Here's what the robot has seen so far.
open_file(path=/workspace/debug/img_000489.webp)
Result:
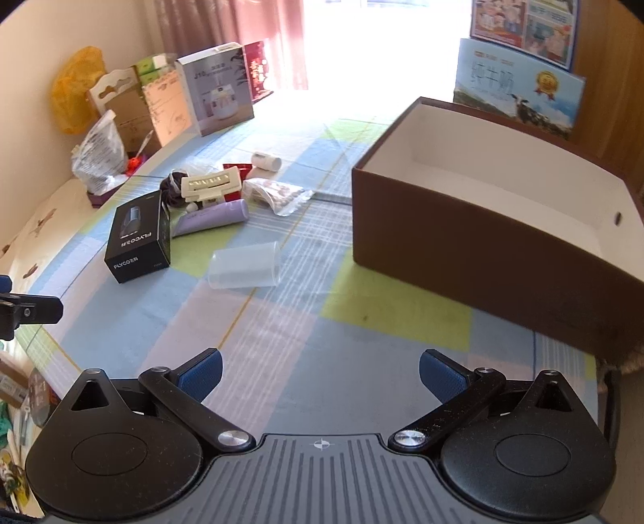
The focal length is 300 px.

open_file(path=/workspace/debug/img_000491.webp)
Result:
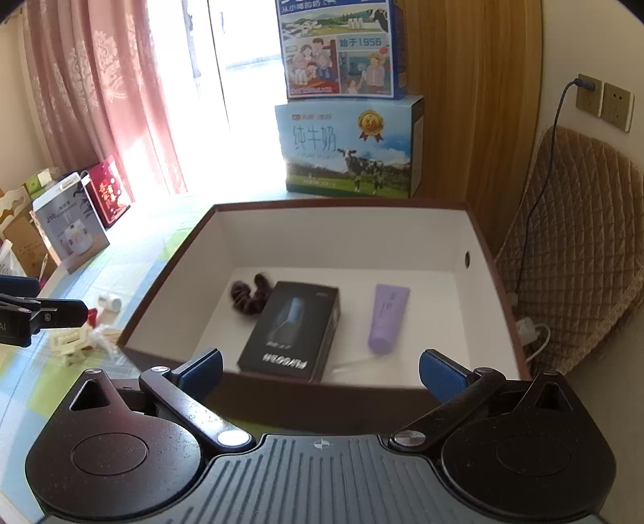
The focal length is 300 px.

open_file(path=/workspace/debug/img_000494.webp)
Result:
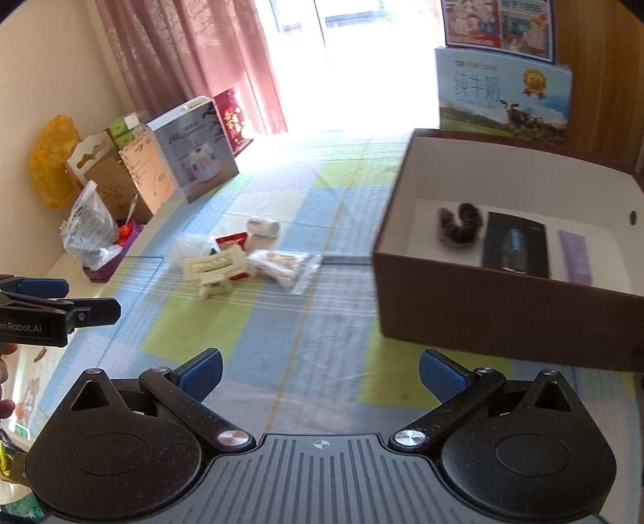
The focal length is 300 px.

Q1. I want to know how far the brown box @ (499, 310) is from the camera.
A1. 19.9 cm.

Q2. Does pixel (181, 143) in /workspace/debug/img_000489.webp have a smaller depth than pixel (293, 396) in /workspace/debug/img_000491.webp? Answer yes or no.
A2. No.

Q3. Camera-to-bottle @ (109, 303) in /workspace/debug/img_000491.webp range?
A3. 40.7 cm.

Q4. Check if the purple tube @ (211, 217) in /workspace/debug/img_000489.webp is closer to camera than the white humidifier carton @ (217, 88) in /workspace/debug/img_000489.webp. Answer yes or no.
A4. Yes.

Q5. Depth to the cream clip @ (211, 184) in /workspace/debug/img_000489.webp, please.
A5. 39.7 cm.

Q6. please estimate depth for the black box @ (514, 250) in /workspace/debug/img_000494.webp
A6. 26.9 cm.

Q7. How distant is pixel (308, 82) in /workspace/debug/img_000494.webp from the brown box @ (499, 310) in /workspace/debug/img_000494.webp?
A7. 166.9 cm.

